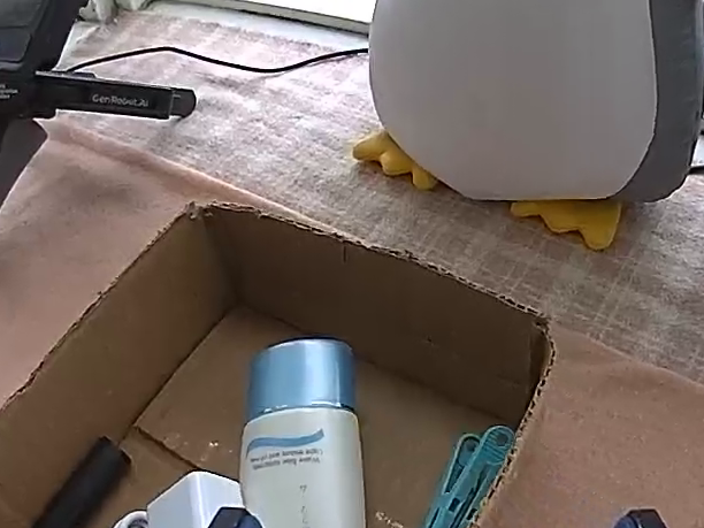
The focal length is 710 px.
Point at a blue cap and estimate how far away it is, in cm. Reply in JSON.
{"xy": [301, 379], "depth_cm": 25.7}
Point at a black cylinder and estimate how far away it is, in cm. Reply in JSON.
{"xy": [76, 495], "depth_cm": 26.0}
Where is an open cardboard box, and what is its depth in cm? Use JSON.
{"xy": [431, 289], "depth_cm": 25.7}
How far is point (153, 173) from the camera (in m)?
0.40
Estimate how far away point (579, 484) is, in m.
0.27
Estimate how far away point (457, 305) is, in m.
0.26
